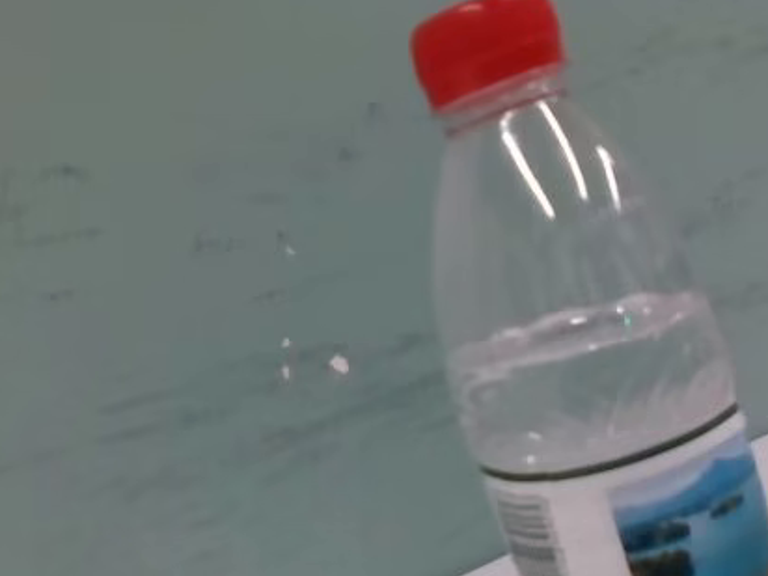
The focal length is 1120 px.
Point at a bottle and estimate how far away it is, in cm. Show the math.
Pixel: (588, 364)
Opposite edges: (463, 424), (724, 341)
Apparent size = √((724 - 463)² + (424 - 341)²) = 274 px
Actual size ≈ 6.2 cm
Depth = focal length · actual size / apparent size = 1120 · 6.2 / 274 = 25.3 cm
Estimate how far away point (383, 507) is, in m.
0.555
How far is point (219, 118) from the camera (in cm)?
50.4
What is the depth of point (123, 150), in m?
0.488
